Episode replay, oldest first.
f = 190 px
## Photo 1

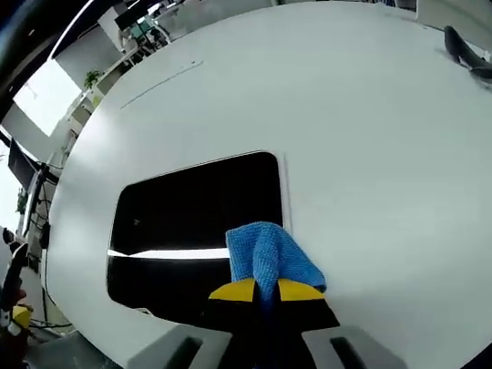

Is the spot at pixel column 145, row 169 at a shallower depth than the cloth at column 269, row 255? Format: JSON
{"result": false}
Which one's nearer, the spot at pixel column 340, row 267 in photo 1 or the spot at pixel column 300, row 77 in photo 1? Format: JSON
{"result": "spot at pixel column 340, row 267 in photo 1"}
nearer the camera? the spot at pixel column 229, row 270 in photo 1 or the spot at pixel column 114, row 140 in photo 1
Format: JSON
{"result": "spot at pixel column 229, row 270 in photo 1"}
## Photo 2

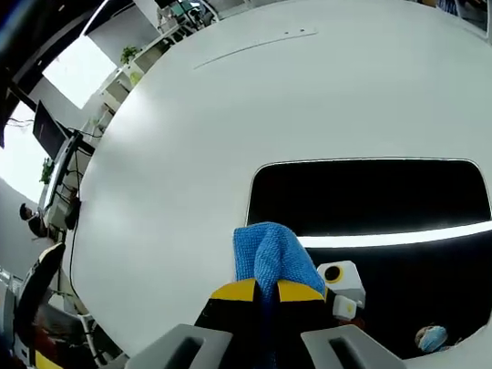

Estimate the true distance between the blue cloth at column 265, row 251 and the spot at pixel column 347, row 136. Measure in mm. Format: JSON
{"result_mm": 127}
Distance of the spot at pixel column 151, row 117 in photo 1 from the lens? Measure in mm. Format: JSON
{"result_mm": 301}
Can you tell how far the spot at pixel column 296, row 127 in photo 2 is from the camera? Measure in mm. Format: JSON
{"result_mm": 182}
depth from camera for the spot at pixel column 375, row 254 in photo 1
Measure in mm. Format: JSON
{"result_mm": 111}
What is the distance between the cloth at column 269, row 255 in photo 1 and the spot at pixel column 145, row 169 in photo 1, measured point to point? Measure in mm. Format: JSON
{"result_mm": 210}
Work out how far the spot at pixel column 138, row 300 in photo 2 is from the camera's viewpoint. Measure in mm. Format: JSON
{"result_mm": 167}
